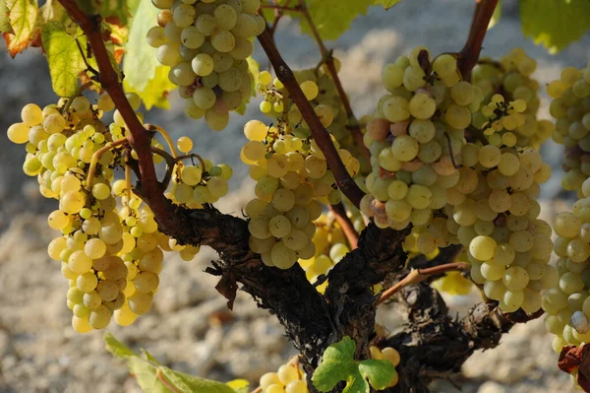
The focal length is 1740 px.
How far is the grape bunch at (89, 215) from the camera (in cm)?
115.0
